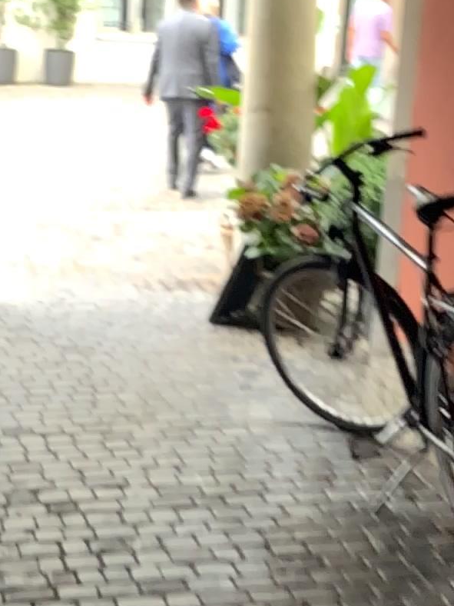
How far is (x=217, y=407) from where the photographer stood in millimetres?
4704

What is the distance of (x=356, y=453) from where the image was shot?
435 cm

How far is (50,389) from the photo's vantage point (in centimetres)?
480

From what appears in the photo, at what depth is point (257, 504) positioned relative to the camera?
379 cm

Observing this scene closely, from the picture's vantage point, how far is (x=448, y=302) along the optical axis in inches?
143
